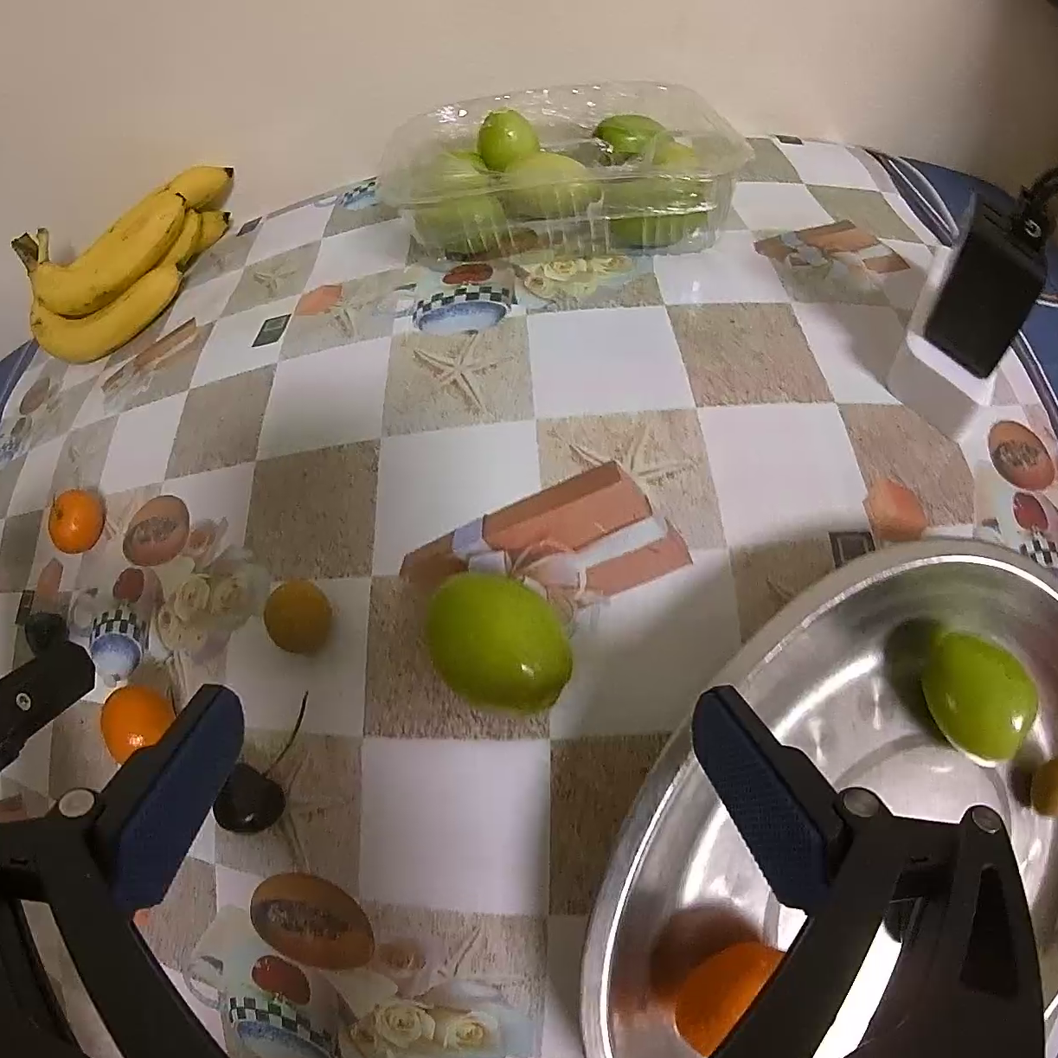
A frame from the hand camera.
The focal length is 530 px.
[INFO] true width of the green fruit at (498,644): 4.4 centimetres
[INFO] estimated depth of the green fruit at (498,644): 14.7 centimetres
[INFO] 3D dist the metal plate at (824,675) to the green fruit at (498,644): 11.0 centimetres
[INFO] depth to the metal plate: 14.1 centimetres
